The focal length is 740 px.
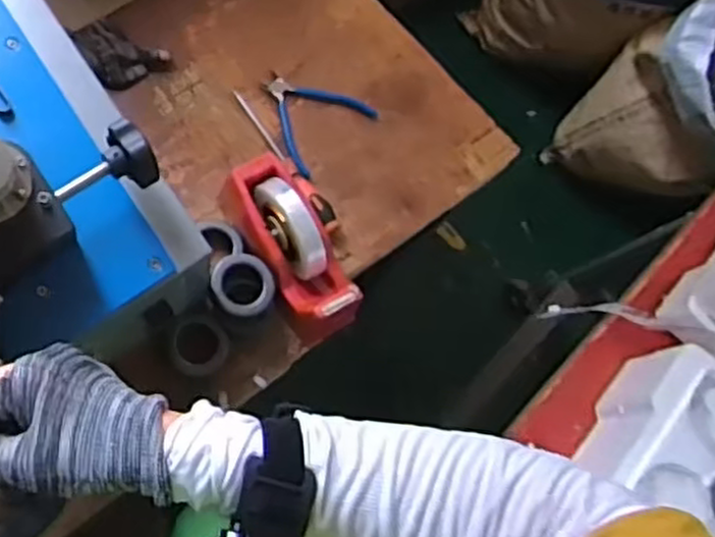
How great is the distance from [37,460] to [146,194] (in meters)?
0.37

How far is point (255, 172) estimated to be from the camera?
816 mm

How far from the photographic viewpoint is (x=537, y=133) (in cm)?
175.7

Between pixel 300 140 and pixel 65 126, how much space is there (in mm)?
351

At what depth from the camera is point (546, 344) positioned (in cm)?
132.4

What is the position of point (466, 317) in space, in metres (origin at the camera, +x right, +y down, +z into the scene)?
(0.202, 0.085, 1.683)

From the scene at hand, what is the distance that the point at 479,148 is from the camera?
0.97m

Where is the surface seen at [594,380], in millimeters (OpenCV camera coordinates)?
(228, 104, 898)

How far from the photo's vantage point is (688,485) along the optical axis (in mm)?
786

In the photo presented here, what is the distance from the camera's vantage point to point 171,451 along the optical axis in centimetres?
38.2

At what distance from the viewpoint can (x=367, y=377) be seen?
1.73 metres

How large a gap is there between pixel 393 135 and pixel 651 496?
17.85 inches

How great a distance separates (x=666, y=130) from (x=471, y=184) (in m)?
0.71

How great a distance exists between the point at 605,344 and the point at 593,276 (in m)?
0.53

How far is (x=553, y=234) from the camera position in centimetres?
175.7

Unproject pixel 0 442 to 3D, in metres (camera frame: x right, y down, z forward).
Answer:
(-0.189, 0.094, 0.383)

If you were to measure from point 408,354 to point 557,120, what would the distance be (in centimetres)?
58.2

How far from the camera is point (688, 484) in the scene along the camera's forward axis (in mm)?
786
